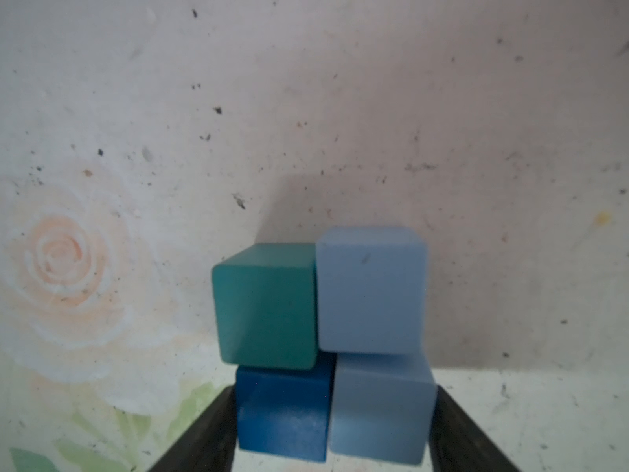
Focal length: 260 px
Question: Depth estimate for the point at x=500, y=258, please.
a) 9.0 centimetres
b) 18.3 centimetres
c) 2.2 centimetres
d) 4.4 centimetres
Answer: a

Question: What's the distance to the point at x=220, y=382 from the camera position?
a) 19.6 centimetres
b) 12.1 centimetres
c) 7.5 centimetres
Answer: b

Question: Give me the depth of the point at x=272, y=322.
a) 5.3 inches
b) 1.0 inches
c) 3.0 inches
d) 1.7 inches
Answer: c

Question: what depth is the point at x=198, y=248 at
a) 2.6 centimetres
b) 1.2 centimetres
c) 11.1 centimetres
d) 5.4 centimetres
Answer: c

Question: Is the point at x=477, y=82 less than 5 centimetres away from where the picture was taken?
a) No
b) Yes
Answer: a

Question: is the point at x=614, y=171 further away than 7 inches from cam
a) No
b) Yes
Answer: a

